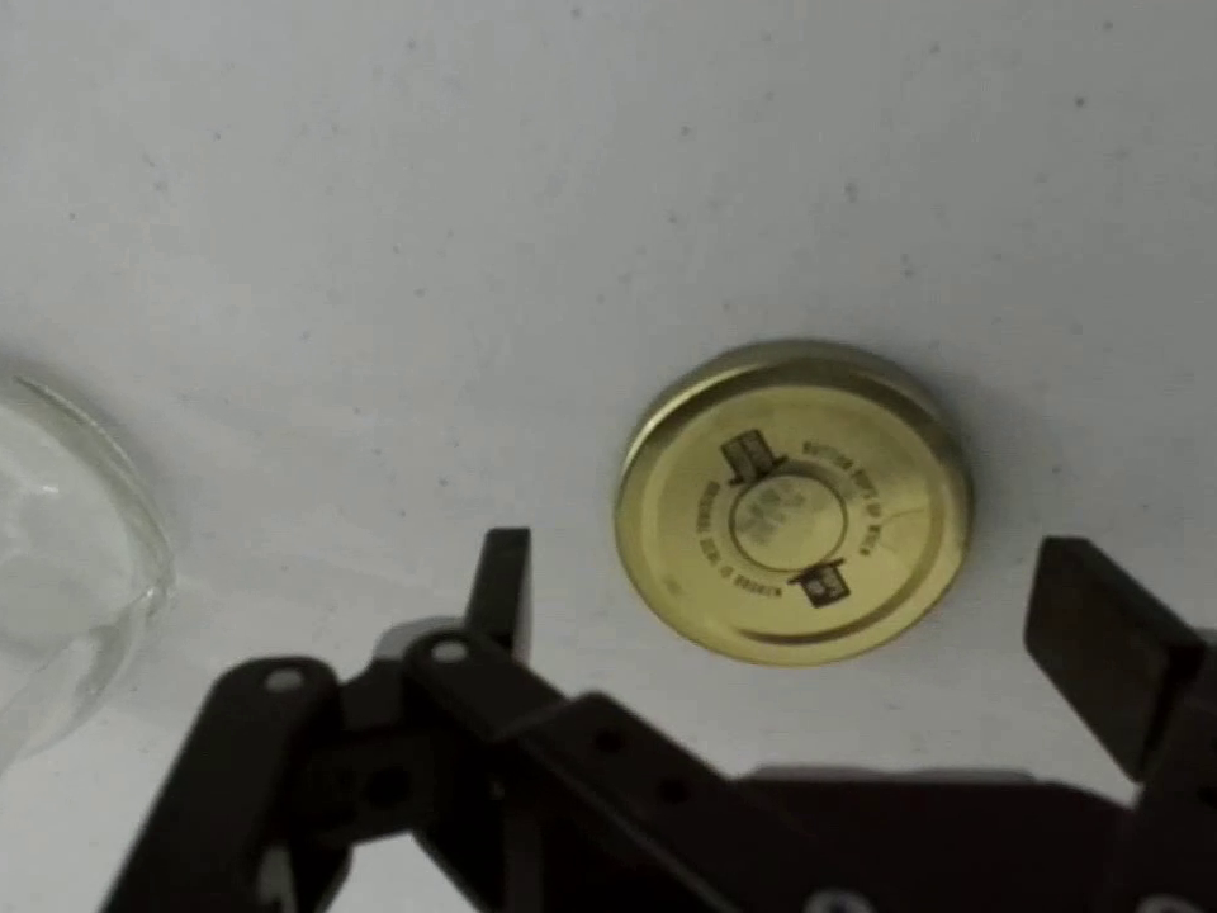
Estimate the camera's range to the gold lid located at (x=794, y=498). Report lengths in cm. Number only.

17.7

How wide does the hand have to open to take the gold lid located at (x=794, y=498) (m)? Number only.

0.067

